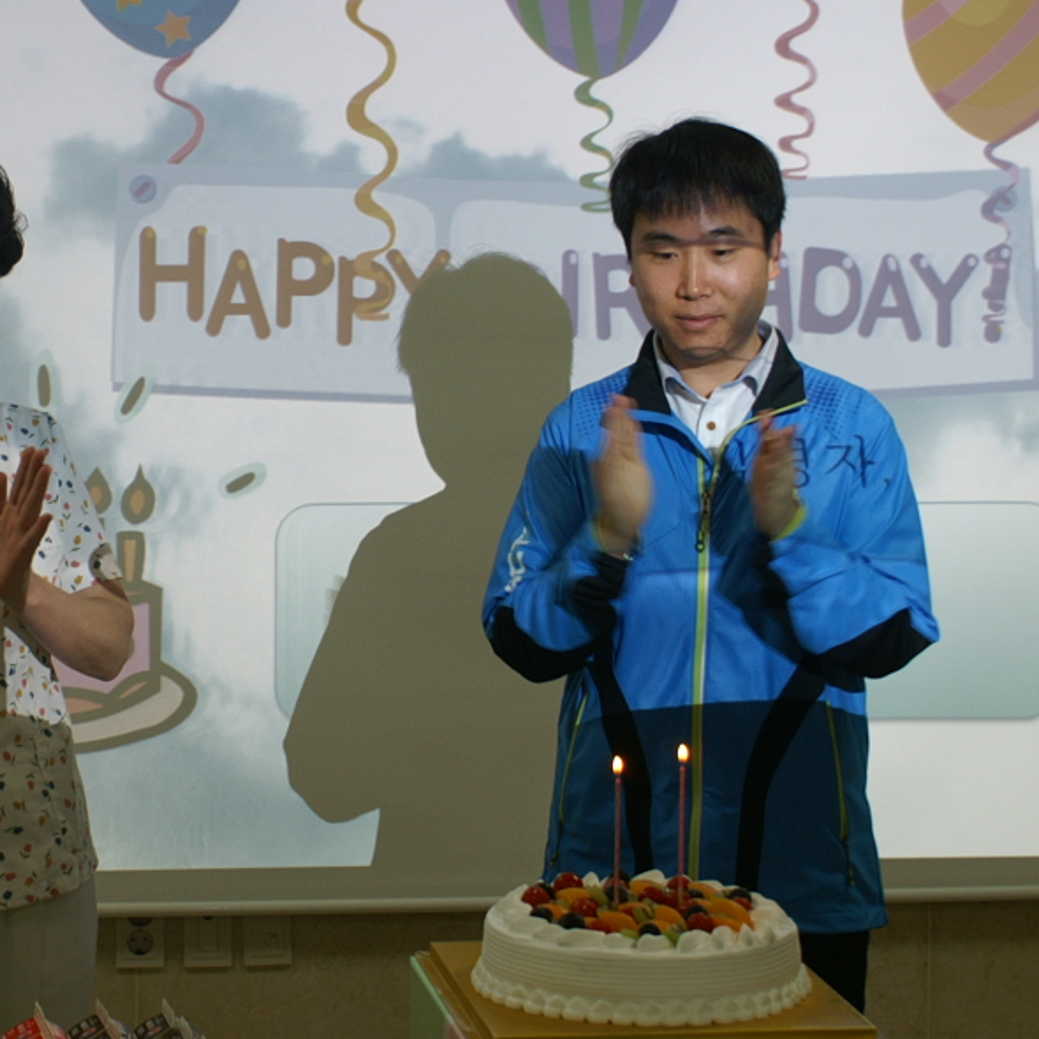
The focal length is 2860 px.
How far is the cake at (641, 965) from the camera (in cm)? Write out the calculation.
Edges: (478, 959), (801, 946)
True size ≈ 26.7 cm
Size in pixels = sqrt((801 - 478)^2 + (959 - 946)^2) = 323 px
Distance = focal length * true size / size in pixels = 2860 * 26.7 / 323 = 236.4 cm
